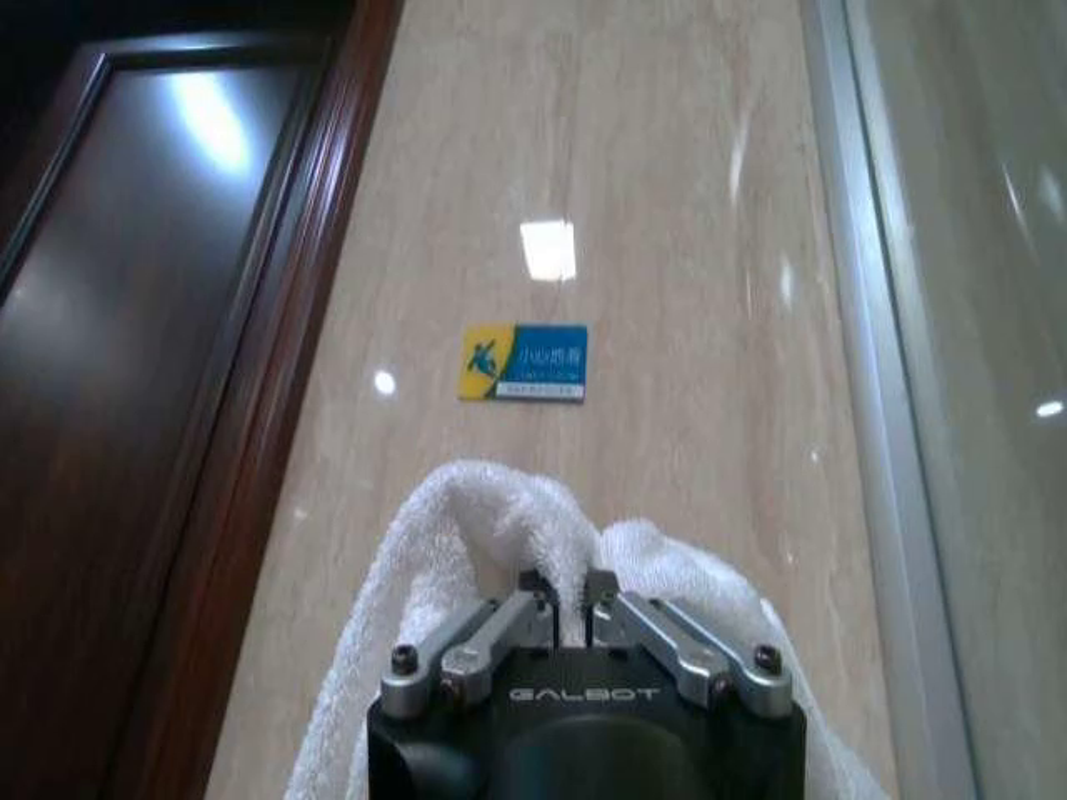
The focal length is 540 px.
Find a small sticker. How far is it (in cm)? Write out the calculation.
Location: (512, 362)
Opposite edges: (463, 360), (586, 364)
Apparent size = √((586 − 463)² + (364 − 360)²) = 123 px
True size ≈ 11.0 cm
Depth = focal length × true size / apparent size = 540 × 11.0 / 123 = 48.3 cm
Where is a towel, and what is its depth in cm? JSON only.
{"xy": [479, 524], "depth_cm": 21.4}
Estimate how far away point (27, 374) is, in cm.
68.4
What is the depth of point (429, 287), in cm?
52.3
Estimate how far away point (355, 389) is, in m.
0.497
